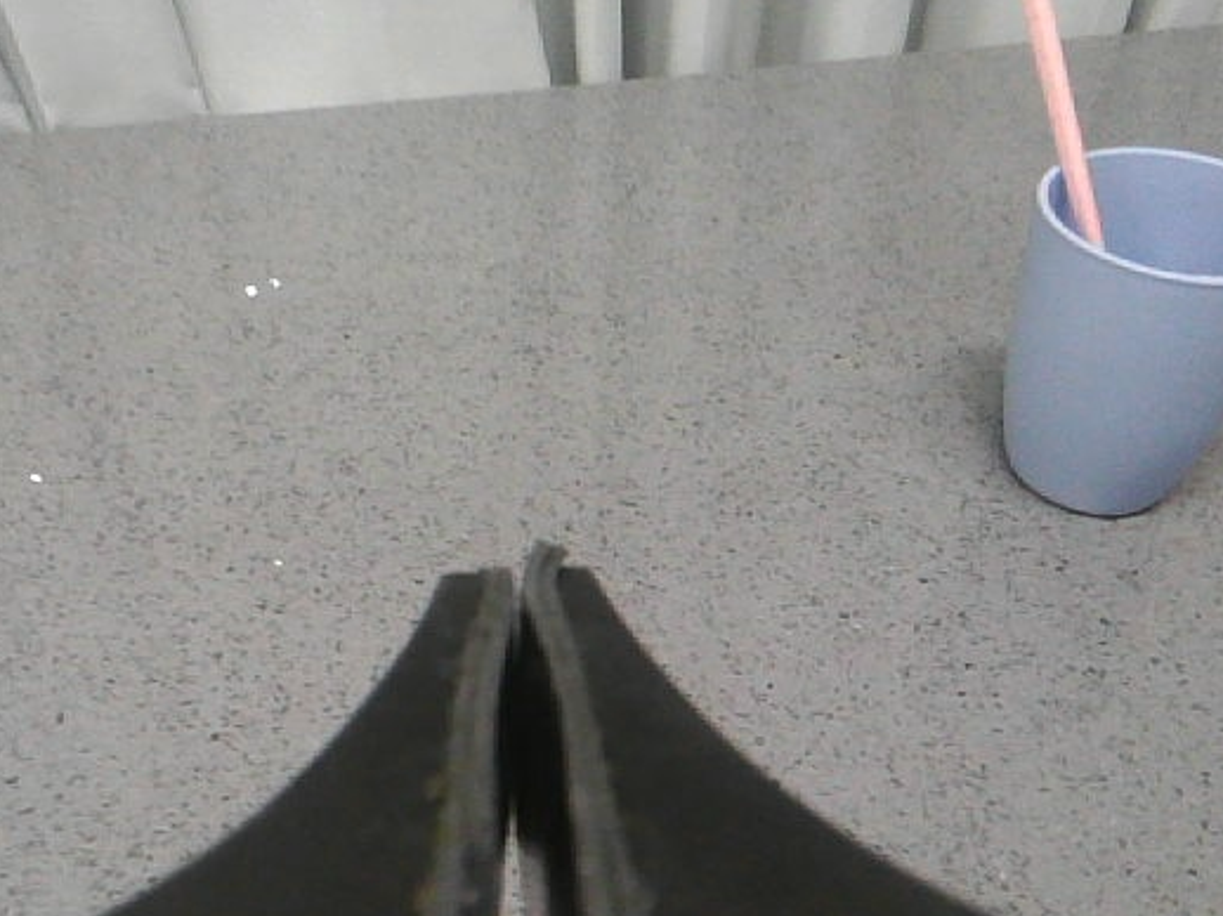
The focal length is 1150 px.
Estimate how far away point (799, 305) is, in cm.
50.1
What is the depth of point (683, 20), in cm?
68.9
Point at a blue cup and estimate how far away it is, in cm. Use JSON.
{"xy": [1139, 336], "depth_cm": 33.9}
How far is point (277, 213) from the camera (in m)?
0.577
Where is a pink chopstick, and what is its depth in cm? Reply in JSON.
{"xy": [1049, 74], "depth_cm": 35.9}
